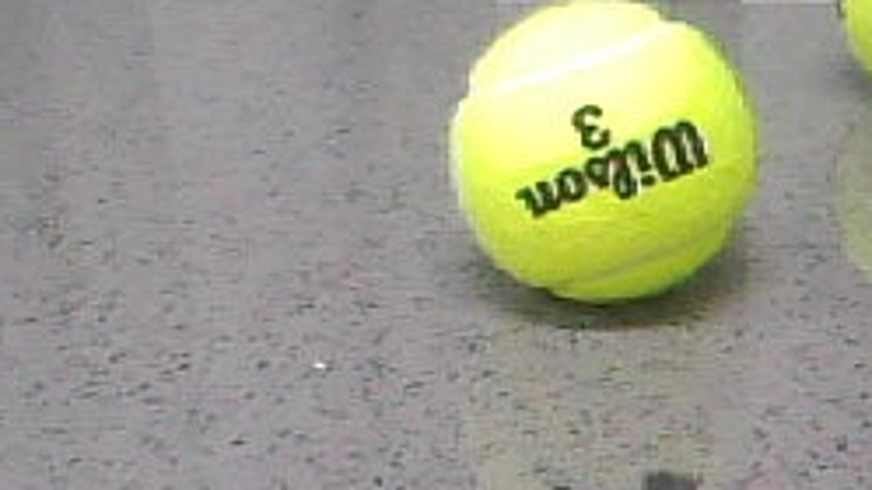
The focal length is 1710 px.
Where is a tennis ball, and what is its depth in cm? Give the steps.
Pixel: (604, 127)
Opposite edges: (466, 89), (737, 213)
Span in the image = √((737 − 466)² + (213 − 89)²) = 298 px
True span ≈ 6.8 cm
Depth = focal length × true span ÷ span in the image = 1710 × 6.8 ÷ 298 = 39.0 cm
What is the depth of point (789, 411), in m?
0.357
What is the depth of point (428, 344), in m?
0.388
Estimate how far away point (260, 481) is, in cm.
33.3
